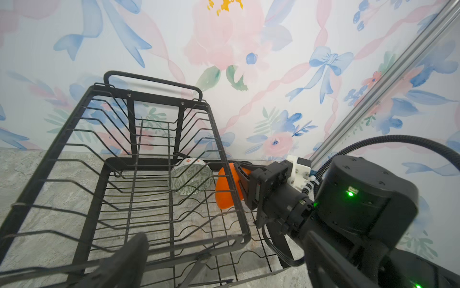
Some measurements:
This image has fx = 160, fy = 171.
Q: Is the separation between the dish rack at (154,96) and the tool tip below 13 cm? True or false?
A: false
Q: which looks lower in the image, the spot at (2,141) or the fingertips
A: the fingertips
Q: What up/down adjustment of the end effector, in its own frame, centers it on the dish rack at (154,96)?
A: up 3.3 cm
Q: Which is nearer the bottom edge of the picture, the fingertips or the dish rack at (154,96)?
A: the fingertips
